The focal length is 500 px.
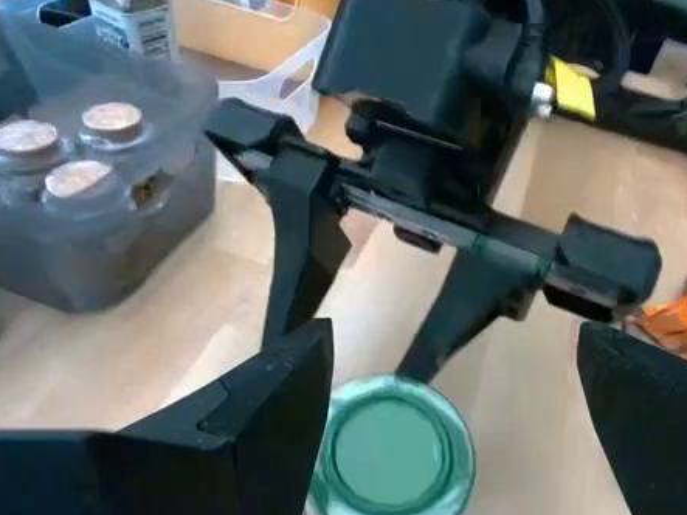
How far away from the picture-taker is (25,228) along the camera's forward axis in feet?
0.816

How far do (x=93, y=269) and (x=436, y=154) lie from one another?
0.185m

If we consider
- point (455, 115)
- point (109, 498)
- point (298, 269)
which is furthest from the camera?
point (298, 269)

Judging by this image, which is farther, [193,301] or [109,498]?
[193,301]

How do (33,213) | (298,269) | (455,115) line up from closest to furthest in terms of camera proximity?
(455,115) → (298,269) → (33,213)

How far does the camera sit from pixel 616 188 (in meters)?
0.405

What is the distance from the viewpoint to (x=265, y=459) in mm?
71

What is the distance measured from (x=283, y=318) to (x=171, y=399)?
0.299 ft

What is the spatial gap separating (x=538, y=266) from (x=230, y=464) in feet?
0.426

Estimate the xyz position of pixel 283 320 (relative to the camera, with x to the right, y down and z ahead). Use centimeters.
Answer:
(-2.2, 2.4, 19.5)

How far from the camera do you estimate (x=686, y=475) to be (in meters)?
0.066

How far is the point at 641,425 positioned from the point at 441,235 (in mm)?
119

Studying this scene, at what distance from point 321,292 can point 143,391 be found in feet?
0.341

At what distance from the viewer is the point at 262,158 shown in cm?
20.7

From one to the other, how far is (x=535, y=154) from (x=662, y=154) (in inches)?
5.53

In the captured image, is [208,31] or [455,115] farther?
[208,31]

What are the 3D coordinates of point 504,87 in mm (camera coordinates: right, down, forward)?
(45, -47, 134)

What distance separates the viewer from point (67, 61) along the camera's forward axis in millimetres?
354

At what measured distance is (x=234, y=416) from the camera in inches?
2.62

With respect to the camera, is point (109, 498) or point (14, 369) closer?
point (109, 498)

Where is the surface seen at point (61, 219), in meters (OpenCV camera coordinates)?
(-0.131, -0.018, 0.250)

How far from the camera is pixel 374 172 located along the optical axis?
0.184 meters

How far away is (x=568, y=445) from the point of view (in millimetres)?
240
